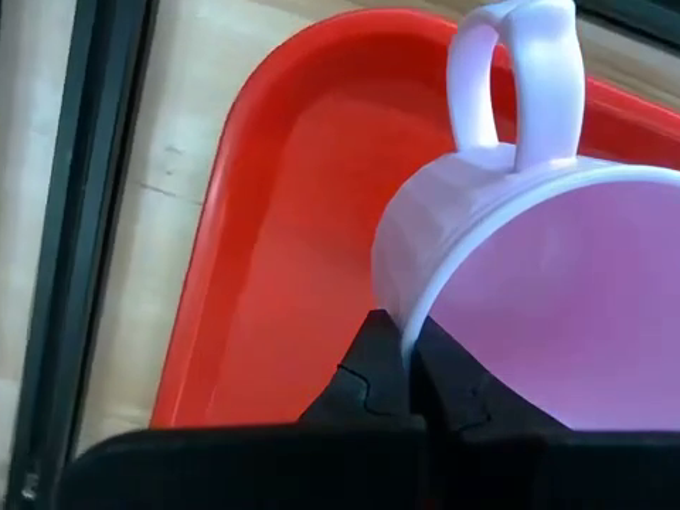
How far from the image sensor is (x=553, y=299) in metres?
0.138

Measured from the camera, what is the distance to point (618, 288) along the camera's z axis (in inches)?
5.01

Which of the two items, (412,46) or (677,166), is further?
(677,166)

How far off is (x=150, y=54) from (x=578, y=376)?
0.641 feet

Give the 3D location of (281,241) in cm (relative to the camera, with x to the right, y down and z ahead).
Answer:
(-2.6, -0.6, 21.1)

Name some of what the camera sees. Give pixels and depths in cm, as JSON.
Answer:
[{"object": "handle", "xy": [550, 88], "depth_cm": 8.9}]

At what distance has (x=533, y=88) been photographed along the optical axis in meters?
0.090

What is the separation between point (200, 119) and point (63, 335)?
111 mm

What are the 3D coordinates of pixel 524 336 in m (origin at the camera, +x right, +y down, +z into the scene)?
(0.058, 0.025, 0.139)

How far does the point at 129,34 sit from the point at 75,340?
12.9 centimetres

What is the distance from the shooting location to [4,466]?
0.758 ft

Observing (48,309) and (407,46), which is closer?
(407,46)

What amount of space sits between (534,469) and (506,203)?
0.056 meters

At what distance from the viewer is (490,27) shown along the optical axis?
0.107m

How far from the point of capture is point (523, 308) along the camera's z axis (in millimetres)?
139

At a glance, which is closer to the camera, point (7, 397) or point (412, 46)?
point (412, 46)

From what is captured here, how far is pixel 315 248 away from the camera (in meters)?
0.213

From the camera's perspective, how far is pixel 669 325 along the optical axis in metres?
0.118
